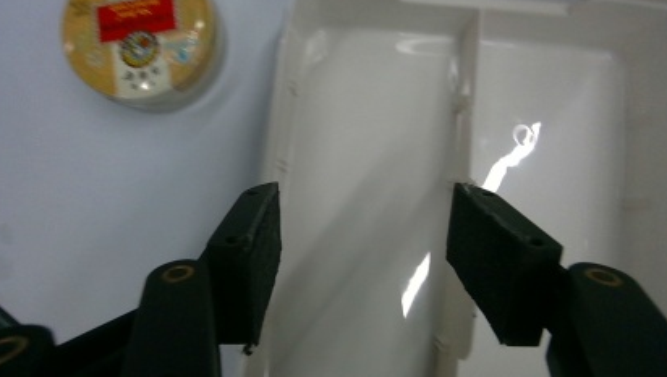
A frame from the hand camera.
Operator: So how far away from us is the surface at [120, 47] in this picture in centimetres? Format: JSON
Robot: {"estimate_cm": 15.5}
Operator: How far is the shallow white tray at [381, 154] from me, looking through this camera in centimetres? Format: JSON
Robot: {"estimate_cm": 17.4}
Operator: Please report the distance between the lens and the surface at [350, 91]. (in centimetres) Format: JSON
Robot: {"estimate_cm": 17.7}
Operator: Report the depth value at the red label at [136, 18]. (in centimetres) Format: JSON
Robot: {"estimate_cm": 15.6}
